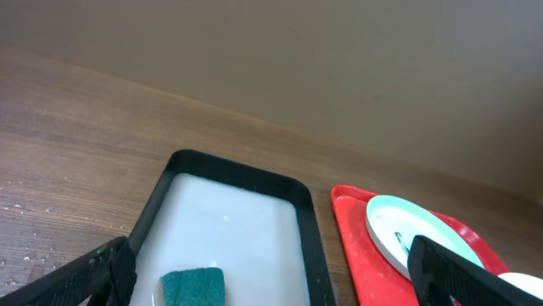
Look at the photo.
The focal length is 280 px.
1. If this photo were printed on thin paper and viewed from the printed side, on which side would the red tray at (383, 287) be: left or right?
Right.
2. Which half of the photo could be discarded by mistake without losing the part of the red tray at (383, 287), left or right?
Left.
